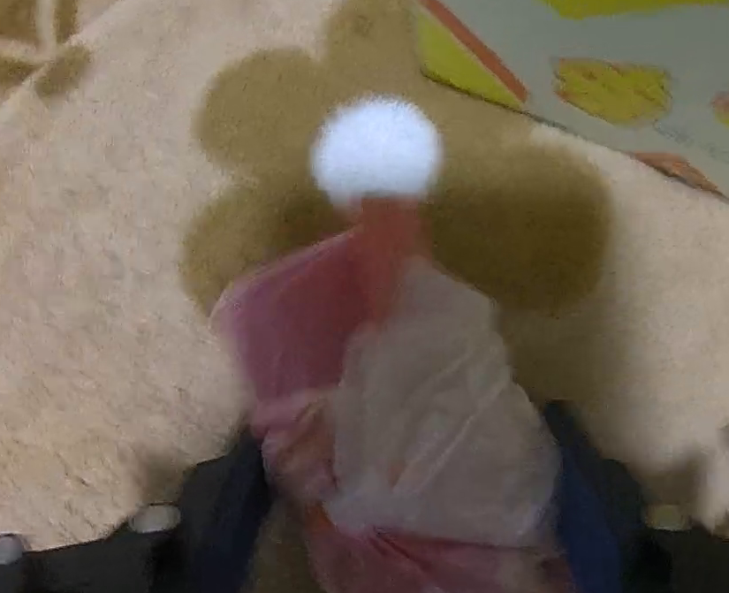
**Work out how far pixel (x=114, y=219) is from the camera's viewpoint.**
Close to 5.4 inches.

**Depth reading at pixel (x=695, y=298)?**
About 4.8 inches from the camera.

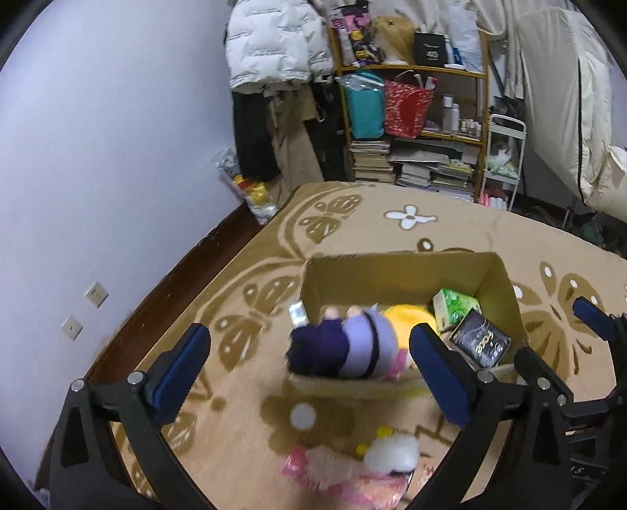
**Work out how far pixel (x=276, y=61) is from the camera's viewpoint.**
Close to 25.0 inches.

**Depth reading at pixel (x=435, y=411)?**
About 8.7 inches from the camera.

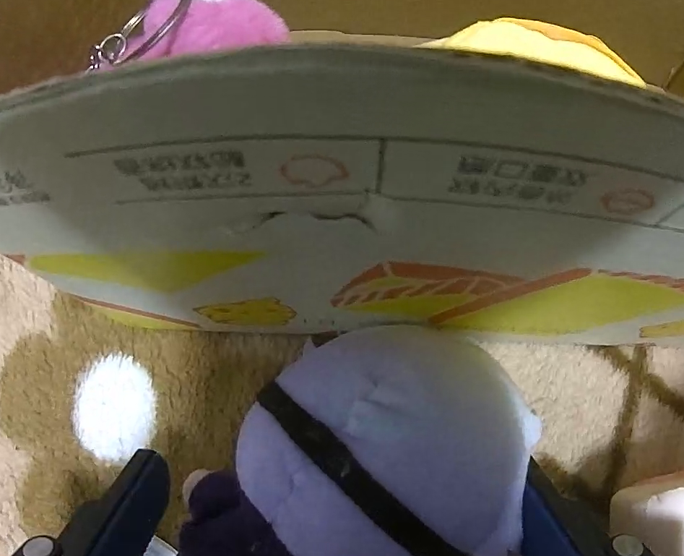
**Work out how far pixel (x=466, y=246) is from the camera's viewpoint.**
Close to 2.6 inches.

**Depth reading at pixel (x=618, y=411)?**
About 5.0 inches from the camera.

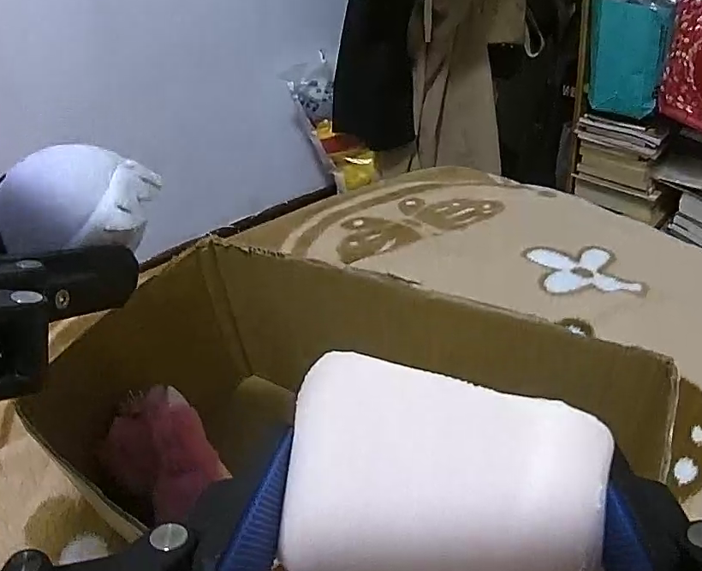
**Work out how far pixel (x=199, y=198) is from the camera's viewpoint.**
Close to 49.8 inches.

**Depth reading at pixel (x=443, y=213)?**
About 21.6 inches from the camera.

